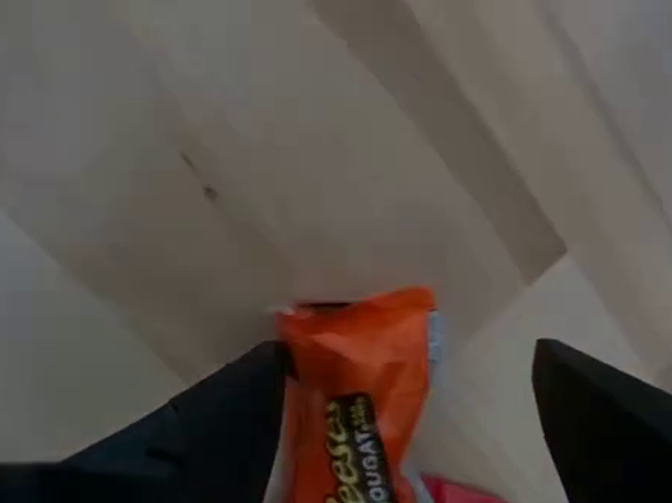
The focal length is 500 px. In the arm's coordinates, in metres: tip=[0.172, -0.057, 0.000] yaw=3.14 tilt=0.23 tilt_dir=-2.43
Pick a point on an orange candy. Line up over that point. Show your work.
Orange candy: at (302, 409)
Spot straight below the gripper: (400, 359)
Offset right in the image ≈ -0.022 m
Offset up in the image ≈ -0.009 m
Image right, in the arm's axes = (cos(yaw), sin(yaw)) = (cos(3.14), sin(3.14)) = (-1.000, 0.002)
Image up, in the arm's axes = (-sin(yaw), cos(yaw)) = (-0.002, -1.000)
Move = offset right × image right + offset up × image up = -0.022 × (-1.000, 0.002) + (-0.009) × (-0.002, -1.000) = (0.022, 0.009) m
New position = tip + move = (0.172, -0.057) + (0.022, 0.009) = (0.194, -0.048) m
Distance to move = √(0.022² + 0.009²) = 0.024 m
Lined up already (within 0.02 m)? 0.024 ≥ 0.02, so no
